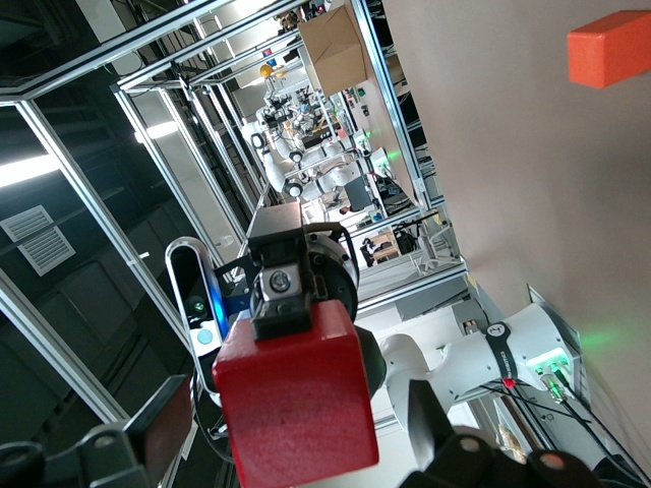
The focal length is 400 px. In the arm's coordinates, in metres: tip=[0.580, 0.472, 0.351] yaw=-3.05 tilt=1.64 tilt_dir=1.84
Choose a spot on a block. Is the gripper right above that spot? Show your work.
Block: at (295, 408)
Spot straight below the gripper: (320, 382)
Gap right in the picture ≈ 0.004 m
Gap up in the picture ≈ 0.006 m, after correcting for the viewing angle (in raw pixels, the point is below the landing spot)
Picture right, in the arm's axes = (cos(yaw), sin(yaw)) = (cos(-3.05), sin(-3.05)) = (-0.996, -0.091)
Picture up, in the arm's axes = (-sin(yaw), cos(yaw)) = (0.091, -0.996)
Move = gap right × picture right + gap up × picture up = 0.004 × (-0.996, -0.091) + 0.006 × (0.091, -0.996) = (-0.003, -0.006) m
Goal = tip + move = (0.580, 0.472) + (-0.003, -0.006) = (0.577, 0.466) m
Length of the move = √((-0.003)² + (-0.006)²) = 0.007 m
Lined up (within 0.02 m)? 0.007 < 0.02, so yes
